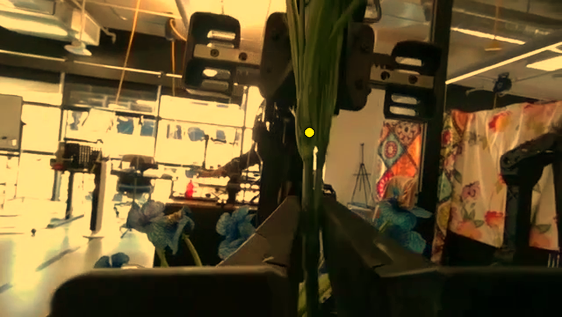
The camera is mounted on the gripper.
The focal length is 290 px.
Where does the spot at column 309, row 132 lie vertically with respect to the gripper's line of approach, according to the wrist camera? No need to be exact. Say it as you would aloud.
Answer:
three centimetres up
